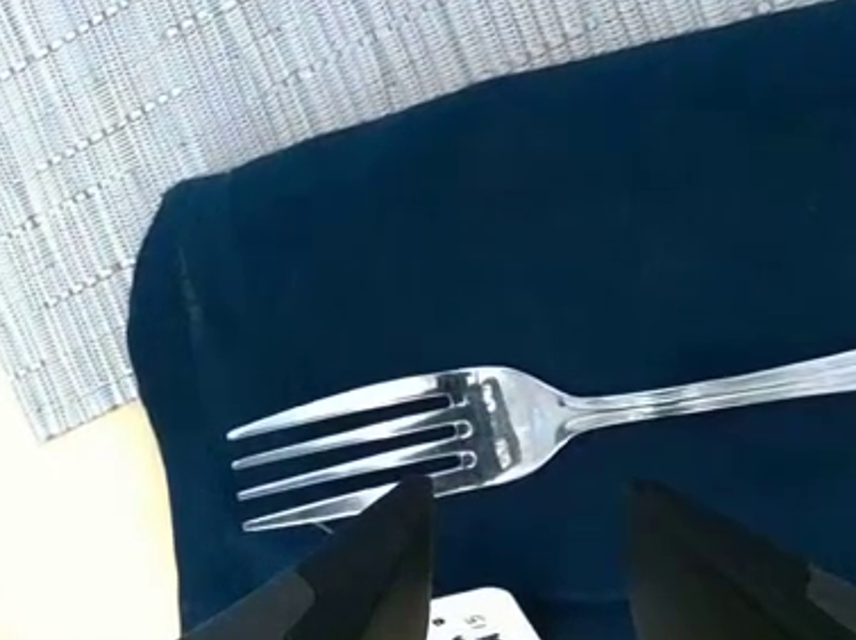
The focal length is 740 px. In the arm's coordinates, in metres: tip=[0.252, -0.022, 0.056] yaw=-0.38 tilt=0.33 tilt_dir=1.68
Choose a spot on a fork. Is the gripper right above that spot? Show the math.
Fork: pixel (686, 402)
Where the gripper would land: (551, 456)
Offset right in the image ≈ 0.029 m
Offset up in the image ≈ 0.013 m
Image right, in the arm's axes = (cos(yaw), sin(yaw)) = (cos(-0.38), sin(-0.38)) = (0.929, -0.371)
Image up, in the arm's axes = (-sin(yaw), cos(yaw)) = (0.371, 0.929)
Move = offset right · image right + offset up · image up = 0.029 · (0.929, -0.371) + 0.013 · (0.371, 0.929) = (0.032, 0.001) m
Goal = tip + move = (0.252, -0.022) + (0.032, 0.001) = (0.284, -0.021) m
Length of the move = √(0.032² + 0.001²) = 0.032 m
Lined up (within 0.02 m)? 0.032 ≥ 0.02, so no
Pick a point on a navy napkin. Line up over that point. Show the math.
Navy napkin: pixel (754, 198)
Where the gripper would land: (551, 456)
Offset right in the image ≈ 0.041 m
Offset up in the image ≈ 0.055 m
Image right, in the arm's axes = (cos(yaw), sin(yaw)) = (cos(-0.38), sin(-0.38)) = (0.929, -0.371)
Image up, in the arm's axes = (-sin(yaw), cos(yaw)) = (0.371, 0.929)
Move = offset right · image right + offset up · image up = 0.041 · (0.929, -0.371) + 0.055 · (0.371, 0.929) = (0.058, 0.036) m
Goal = tip + move = (0.252, -0.022) + (0.058, 0.036) = (0.310, 0.014) m
Length of the move = √(0.058² + 0.036²) = 0.068 m
Lined up to begin with (within 0.02 m)? 0.068 ≥ 0.02, so no
